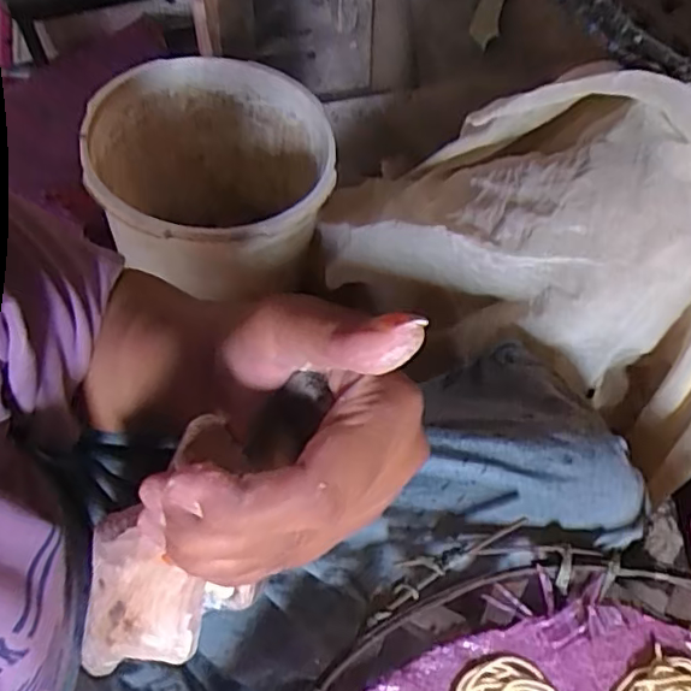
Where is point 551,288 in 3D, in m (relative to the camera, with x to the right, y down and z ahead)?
(0.156, -0.043, 0.522)

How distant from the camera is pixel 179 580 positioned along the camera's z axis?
0.252m

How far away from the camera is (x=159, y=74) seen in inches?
26.74

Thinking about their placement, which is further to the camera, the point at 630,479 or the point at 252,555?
the point at 630,479

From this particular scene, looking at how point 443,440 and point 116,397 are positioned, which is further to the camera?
point 443,440

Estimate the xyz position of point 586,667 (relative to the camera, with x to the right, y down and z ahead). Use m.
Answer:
(0.131, 0.175, 0.374)

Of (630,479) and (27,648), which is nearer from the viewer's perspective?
(27,648)

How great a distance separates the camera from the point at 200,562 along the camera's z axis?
207 millimetres

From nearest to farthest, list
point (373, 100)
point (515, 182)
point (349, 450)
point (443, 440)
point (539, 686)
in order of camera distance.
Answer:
point (349, 450) < point (539, 686) < point (443, 440) < point (515, 182) < point (373, 100)

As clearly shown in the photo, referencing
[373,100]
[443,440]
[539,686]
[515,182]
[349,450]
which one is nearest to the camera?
[349,450]

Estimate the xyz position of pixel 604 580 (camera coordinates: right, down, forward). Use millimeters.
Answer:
(146, 133, 390)

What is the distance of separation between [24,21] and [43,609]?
848mm

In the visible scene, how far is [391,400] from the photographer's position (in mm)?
205

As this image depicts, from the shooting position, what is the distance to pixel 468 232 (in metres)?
0.561

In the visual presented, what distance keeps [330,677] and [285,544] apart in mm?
193

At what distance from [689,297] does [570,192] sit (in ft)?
0.402

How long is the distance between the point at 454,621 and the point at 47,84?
91.0cm

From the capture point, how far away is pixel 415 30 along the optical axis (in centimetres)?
109.9

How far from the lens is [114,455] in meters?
0.469

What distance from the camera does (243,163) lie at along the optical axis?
2.621 ft

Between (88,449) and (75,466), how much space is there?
0.014m

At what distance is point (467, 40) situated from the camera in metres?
1.078

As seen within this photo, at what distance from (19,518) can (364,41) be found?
0.989 m
